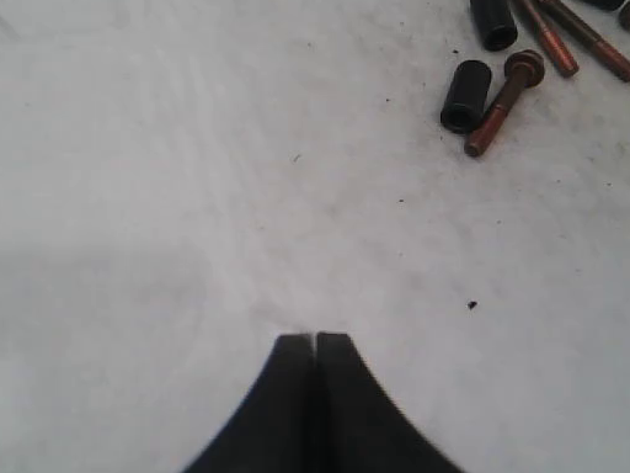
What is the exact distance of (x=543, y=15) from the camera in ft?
1.099

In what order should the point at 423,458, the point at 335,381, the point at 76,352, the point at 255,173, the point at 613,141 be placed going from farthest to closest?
the point at 613,141 → the point at 255,173 → the point at 76,352 → the point at 335,381 → the point at 423,458

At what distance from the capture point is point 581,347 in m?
0.236

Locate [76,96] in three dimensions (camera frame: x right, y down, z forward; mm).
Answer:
(-88, -52, 222)

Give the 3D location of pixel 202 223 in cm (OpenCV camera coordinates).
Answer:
(-3.9, -0.5, 21.2)

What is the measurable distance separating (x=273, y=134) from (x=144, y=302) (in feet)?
0.283

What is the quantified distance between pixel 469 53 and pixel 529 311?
138mm

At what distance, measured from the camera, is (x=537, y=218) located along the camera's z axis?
0.862 feet

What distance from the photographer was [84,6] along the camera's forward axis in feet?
0.800

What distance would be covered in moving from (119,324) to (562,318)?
16.5 cm

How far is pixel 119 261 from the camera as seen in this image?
0.197m

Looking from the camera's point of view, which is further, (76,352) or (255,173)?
(255,173)

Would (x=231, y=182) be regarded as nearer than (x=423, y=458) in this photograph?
No

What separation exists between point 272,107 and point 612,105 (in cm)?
18.6

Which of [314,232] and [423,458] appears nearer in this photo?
[423,458]

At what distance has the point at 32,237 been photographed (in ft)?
0.632

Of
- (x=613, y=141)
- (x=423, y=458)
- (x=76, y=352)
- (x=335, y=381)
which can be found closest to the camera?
(x=423, y=458)

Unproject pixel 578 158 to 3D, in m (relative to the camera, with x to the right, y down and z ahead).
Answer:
(0.125, -0.037, 0.290)

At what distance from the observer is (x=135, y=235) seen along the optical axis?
7.98 inches

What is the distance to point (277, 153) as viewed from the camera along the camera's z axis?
23.7 centimetres

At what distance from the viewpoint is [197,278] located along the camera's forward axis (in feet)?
0.663

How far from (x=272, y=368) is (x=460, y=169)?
7.22 inches

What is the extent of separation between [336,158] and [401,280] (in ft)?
0.186
